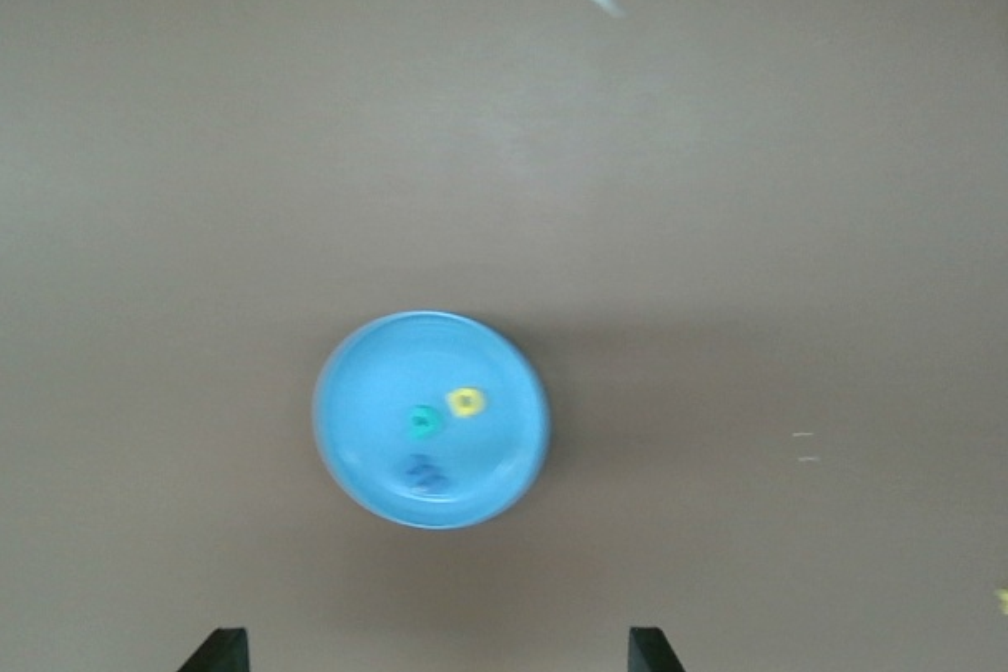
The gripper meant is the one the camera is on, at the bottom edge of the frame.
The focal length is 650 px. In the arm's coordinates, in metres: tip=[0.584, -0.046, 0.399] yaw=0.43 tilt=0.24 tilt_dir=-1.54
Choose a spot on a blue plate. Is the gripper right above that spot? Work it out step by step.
Blue plate: at (430, 407)
Going straight down, the gripper lands at: (513, 327)
Gap right in the image ≈ -0.073 m
Gap up in the image ≈ -0.070 m
Image right, in the arm's axes = (cos(yaw), sin(yaw)) = (cos(0.43), sin(0.43)) = (0.909, 0.417)
Image up, in the arm's axes = (-sin(yaw), cos(yaw)) = (-0.417, 0.909)
Move = gap right × image right + gap up × image up = -0.073 × (0.909, 0.417) + (-0.070) × (-0.417, 0.909) = (-0.037, -0.094) m
Target = tip + move = (0.584, -0.046) + (-0.037, -0.094) = (0.547, -0.140) m
Length of the move = √((-0.037)² + (-0.094)²) = 0.101 m
Lined up (within 0.02 m)? 0.101 ≥ 0.02, so no
